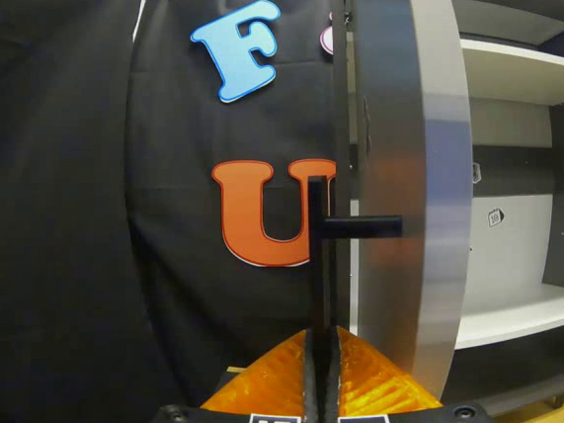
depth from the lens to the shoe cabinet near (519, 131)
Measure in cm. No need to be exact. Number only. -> 51
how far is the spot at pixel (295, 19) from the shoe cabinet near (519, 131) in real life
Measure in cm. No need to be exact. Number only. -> 69
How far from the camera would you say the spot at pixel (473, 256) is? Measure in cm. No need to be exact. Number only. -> 58
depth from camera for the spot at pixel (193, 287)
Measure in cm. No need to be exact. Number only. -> 83
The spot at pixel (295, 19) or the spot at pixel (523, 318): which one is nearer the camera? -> spot at pixel (523, 318)
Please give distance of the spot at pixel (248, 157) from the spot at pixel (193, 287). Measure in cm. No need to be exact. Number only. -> 43
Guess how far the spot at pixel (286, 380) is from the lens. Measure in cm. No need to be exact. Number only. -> 10
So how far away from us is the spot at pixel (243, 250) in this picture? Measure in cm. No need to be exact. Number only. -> 81
